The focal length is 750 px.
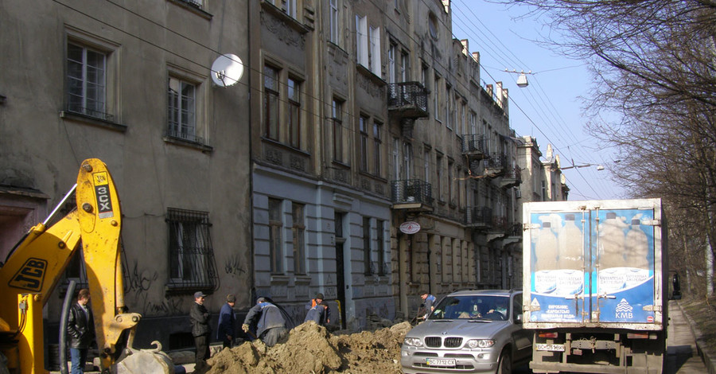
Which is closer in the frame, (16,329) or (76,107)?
(16,329)

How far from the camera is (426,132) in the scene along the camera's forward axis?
35031mm

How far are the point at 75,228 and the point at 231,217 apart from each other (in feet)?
31.5

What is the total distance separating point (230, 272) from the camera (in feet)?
60.7

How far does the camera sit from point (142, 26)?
1630 cm

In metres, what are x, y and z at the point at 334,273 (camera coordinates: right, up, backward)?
(-0.75, -2.75, -24.03)

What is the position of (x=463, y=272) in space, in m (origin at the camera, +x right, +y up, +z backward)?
(5.72, -4.64, -40.88)

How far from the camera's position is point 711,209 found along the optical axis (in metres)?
19.9

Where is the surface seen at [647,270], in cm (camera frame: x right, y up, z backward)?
(470, -136, -1223)

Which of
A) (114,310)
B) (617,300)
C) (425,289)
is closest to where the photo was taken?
(114,310)

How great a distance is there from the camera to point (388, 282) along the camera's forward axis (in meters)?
29.1

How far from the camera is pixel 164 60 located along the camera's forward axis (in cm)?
1689

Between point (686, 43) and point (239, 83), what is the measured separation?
11331 millimetres

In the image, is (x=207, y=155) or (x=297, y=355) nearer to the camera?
(x=297, y=355)

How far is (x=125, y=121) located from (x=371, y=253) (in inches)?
539

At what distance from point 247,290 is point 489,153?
29.6m

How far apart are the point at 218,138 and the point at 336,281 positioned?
7.55m

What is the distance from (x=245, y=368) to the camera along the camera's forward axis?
1202cm

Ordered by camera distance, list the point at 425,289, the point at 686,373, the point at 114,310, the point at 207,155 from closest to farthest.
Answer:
the point at 114,310 < the point at 686,373 < the point at 207,155 < the point at 425,289

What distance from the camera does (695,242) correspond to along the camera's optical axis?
3497cm

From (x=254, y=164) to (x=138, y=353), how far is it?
1075 cm

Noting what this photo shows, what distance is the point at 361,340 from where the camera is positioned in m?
15.6

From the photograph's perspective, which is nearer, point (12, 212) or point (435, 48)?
point (12, 212)
